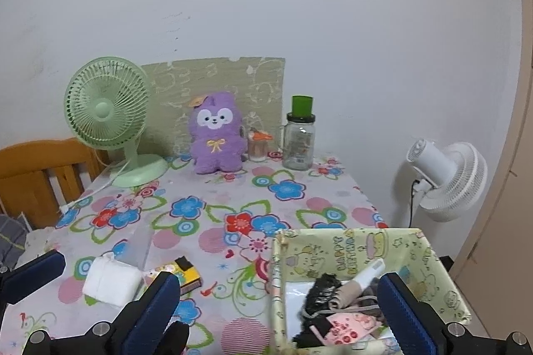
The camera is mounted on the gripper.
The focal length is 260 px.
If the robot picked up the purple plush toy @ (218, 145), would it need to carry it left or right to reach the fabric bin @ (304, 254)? Right
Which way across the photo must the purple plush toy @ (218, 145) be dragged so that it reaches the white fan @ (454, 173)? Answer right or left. Right
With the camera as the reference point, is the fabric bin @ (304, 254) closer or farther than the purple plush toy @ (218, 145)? Closer
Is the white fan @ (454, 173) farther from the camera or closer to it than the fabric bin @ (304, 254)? Farther
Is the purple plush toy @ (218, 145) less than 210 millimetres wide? Yes
